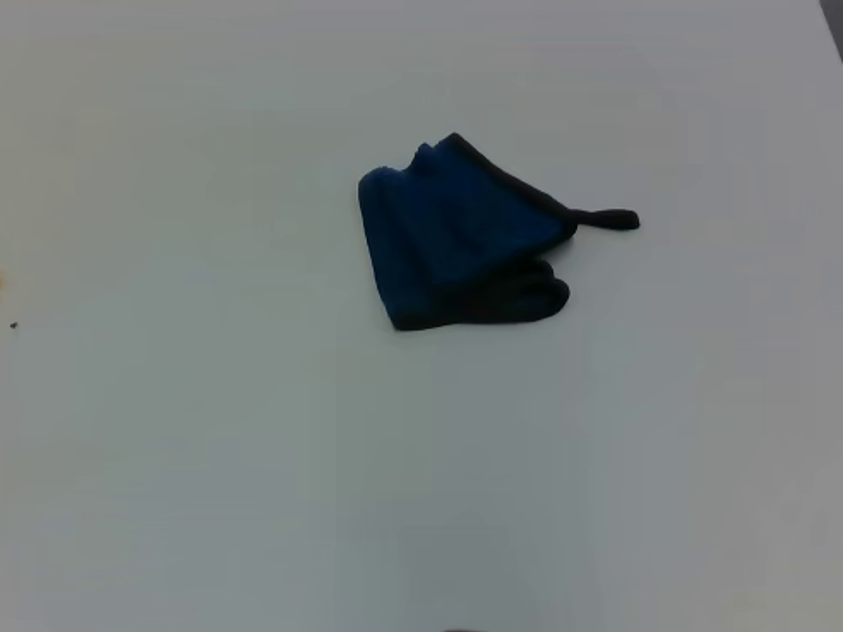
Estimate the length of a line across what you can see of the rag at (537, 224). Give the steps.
Physical span ≈ 16.1 cm
Endpoints: (366, 236), (638, 218)
Span in pixels = sqrt((638 - 366)^2 + (236 - 218)^2) = 273 px
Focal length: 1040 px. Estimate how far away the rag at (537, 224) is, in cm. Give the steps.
Distance from the camera = focal length * physical span / span in pixels = 1040 * 16.1 / 273 = 61.3 cm
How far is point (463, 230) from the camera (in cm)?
60.9
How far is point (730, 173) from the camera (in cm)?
64.0
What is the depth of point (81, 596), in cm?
50.6
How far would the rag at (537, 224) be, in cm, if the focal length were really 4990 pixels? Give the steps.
Distance from the camera = focal length * physical span / span in pixels = 4990 * 16.1 / 273 = 294.3 cm
